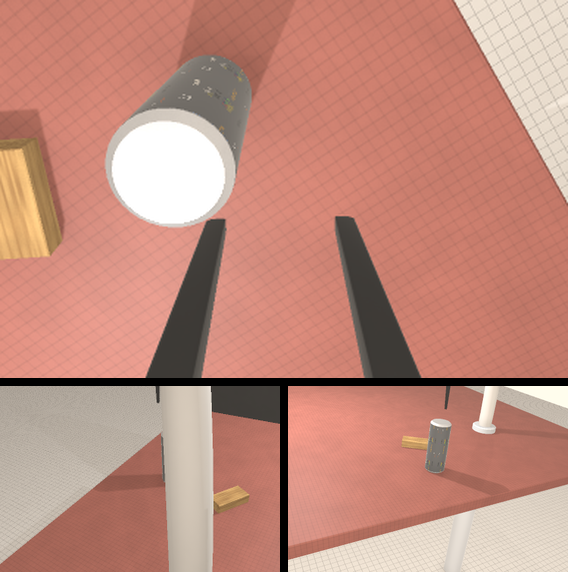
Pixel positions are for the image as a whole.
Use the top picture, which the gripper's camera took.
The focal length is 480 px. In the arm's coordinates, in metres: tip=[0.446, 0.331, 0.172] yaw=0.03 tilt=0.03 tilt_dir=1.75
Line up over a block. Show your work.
Block: pixel (12, 197)
Spot straight below the gripper: (279, 85)
Gap right in the image ≈ -0.177 m
Gap up in the image ≈ -0.069 m
Image right, in the arm's axes = (cos(yaw), sin(yaw)) = (cos(0.03), sin(0.03)) = (1.000, 0.030)
Image up, in the arm's axes = (-sin(yaw), cos(yaw)) = (-0.030, 1.000)
Move = gap right × image right + gap up × image up = -0.177 × (1.000, 0.030) + (-0.069) × (-0.030, 1.000) = (-0.175, -0.074) m
Target = tip + move = (0.446, 0.331) + (-0.175, -0.074) = (0.271, 0.257) m
Distance to move = √((-0.175)² + (-0.074)²) = 0.190 m
Lined up before moving (within 0.02 m)? 0.190 ≥ 0.02, so no
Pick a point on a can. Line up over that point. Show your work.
Can: pixel (183, 145)
Spot straight below the gripper: (279, 85)
Gap right in the image ≈ -0.038 m
Gap up in the image ≈ 0.008 m (measured in the arm's xy plane; from this camera angle, the point appears below the landing spot)
Image right, in the arm's axes = (cos(yaw), sin(yaw)) = (cos(0.03), sin(0.03)) = (1.000, 0.030)
Image up, in the arm's axes = (-sin(yaw), cos(yaw)) = (-0.030, 1.000)
Move = gap right × image right + gap up × image up = -0.038 × (1.000, 0.030) + 0.008 × (-0.030, 1.000) = (-0.038, 0.007) m
Target = tip + move = (0.446, 0.331) + (-0.038, 0.007) = (0.408, 0.338) m
Distance to move = √((-0.038)² + 0.007²) = 0.039 m
Lined up before moving (within 0.02 m)? 0.039 ≥ 0.02, so no
